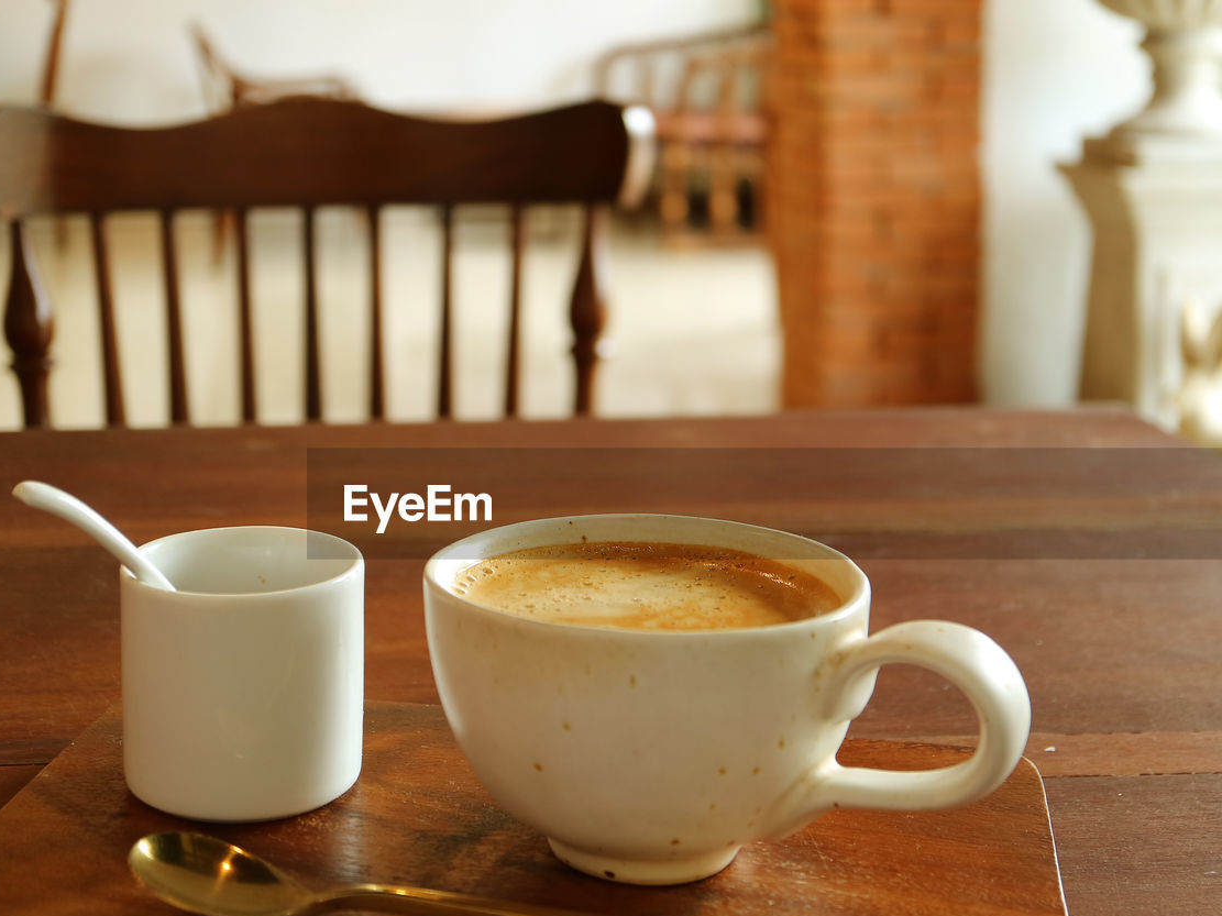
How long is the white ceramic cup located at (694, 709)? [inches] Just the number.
5
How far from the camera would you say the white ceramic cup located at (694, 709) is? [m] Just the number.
0.49
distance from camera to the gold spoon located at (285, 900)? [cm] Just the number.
51
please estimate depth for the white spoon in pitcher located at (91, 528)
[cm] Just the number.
54
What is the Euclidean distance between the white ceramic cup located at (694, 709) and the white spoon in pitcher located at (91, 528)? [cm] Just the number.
15
